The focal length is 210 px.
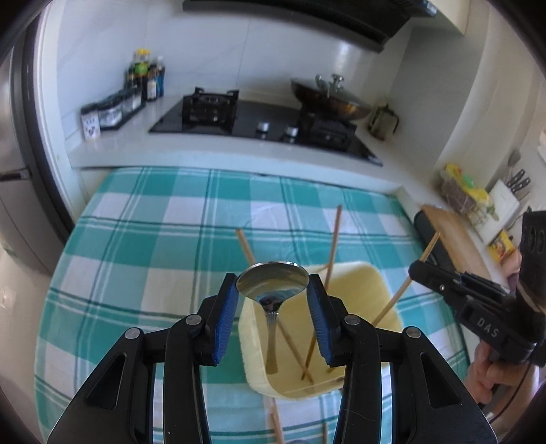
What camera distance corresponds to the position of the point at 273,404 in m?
0.20

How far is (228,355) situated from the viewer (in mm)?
238

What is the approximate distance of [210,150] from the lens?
18.10 inches

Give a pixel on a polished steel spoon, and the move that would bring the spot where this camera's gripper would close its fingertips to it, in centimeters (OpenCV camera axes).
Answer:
(272, 281), offset (0.1, -0.3, -1.2)

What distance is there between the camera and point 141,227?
1.115ft

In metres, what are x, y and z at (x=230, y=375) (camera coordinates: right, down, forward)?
(-0.053, 0.193, 0.219)

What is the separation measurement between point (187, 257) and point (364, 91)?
1.10 metres

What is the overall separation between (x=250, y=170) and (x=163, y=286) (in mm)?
337

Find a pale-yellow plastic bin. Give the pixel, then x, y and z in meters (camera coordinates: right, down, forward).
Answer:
(358, 283), at (0.107, 0.070, 0.234)

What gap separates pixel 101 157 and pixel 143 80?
458 millimetres

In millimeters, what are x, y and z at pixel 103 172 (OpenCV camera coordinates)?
(-465, -147, 435)

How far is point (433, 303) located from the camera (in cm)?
35.4

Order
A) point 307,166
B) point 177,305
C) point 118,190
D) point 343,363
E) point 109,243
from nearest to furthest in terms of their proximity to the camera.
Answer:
point 343,363 → point 177,305 → point 109,243 → point 118,190 → point 307,166

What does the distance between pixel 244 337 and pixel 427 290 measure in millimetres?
428

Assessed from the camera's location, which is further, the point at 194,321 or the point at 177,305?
the point at 177,305

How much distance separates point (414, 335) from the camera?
0.06m

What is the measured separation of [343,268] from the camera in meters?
0.23

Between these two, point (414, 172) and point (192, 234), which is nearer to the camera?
point (192, 234)

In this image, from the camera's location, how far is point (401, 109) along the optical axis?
77.4 centimetres
